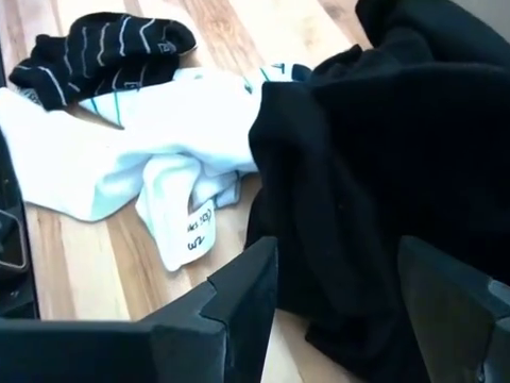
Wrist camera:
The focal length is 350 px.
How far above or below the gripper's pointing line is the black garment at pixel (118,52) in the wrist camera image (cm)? Up by 6.5 cm
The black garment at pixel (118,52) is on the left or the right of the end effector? Left
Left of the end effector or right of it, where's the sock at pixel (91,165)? Left
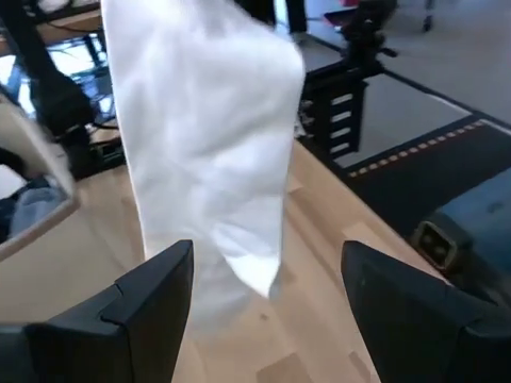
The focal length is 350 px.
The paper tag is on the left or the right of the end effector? Left
